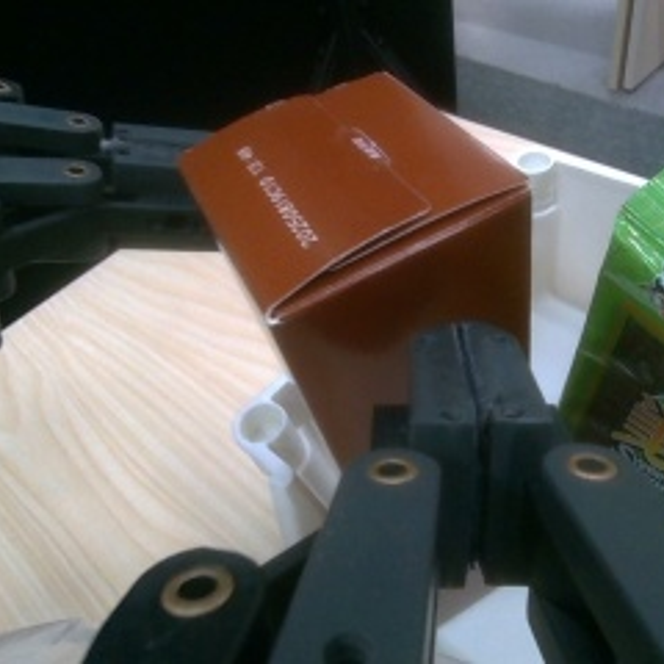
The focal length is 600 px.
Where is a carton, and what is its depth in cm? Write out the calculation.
Location: (366, 208)
Edge pixels: (261, 308), (516, 170)
Apparent span = √((516 − 261)² + (308 − 170)²) = 290 px
Actual span ≈ 4.0 cm
Distance = focal length × actual span ÷ apparent span = 600 × 4.0 ÷ 290 = 8.3 cm
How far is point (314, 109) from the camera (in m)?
0.104
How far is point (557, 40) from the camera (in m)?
1.753
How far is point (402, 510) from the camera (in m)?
0.061
